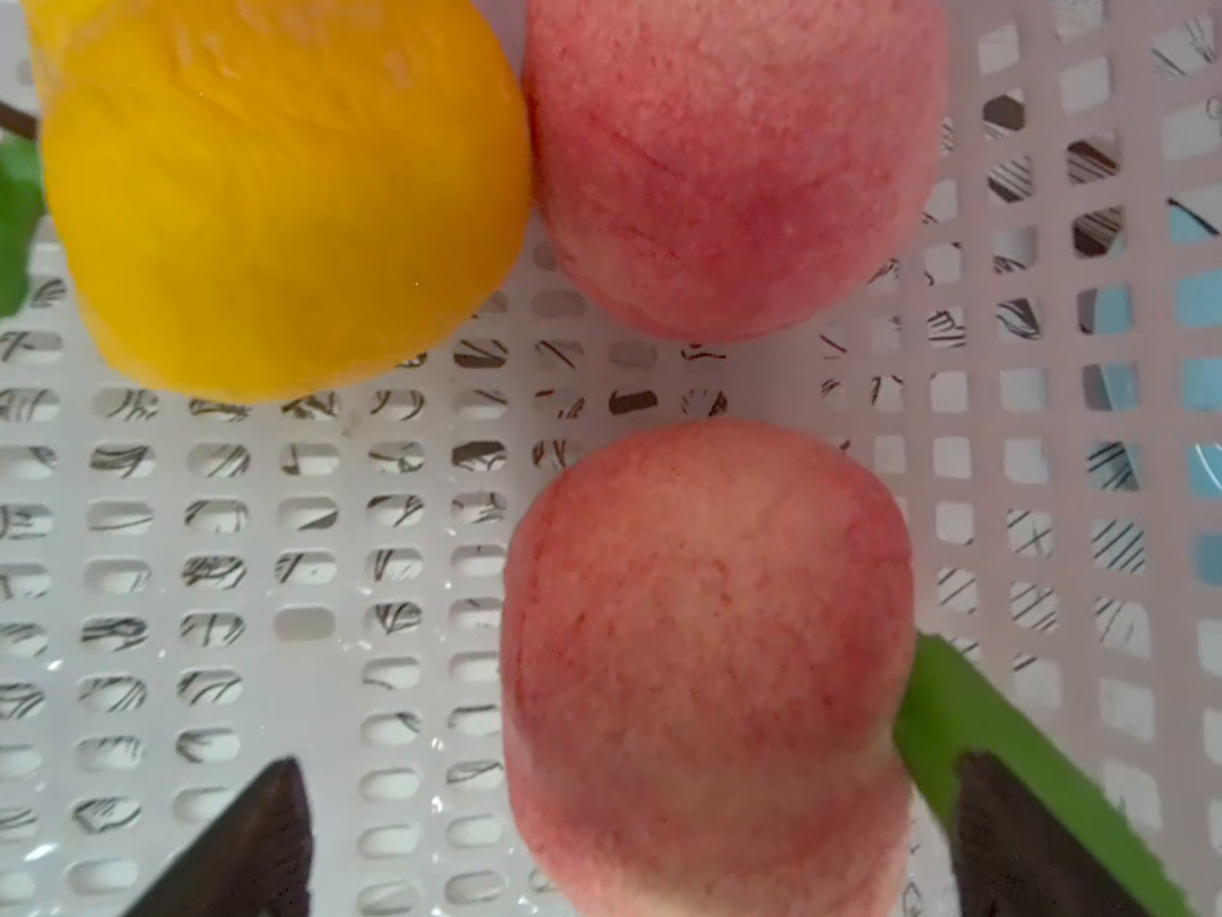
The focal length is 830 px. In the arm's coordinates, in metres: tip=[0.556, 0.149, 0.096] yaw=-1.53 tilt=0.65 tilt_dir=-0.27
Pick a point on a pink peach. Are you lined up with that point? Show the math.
Pink peach: at (702, 698)
Where the gripper would land if lowered vertically: (617, 778)
Gap right in the image ≈ 0.010 m
Gap up in the image ≈ 0.010 m
Image right, in the arm's axes = (cos(yaw), sin(yaw)) = (cos(-1.53), sin(-1.53)) = (0.041, -0.999)
Image up, in the arm's axes = (-sin(yaw), cos(yaw)) = (0.999, 0.041)
Move = gap right · image right + gap up · image up = 0.010 · (0.041, -0.999) + 0.010 · (0.999, 0.041) = (0.010, -0.010) m
Goal = tip + move = (0.556, 0.149) + (0.010, -0.010) = (0.566, 0.139) m
Distance to move = √(0.010² + (-0.010)²) = 0.014 m
Lined up (within 0.02 m)? 0.014 < 0.02, so yes
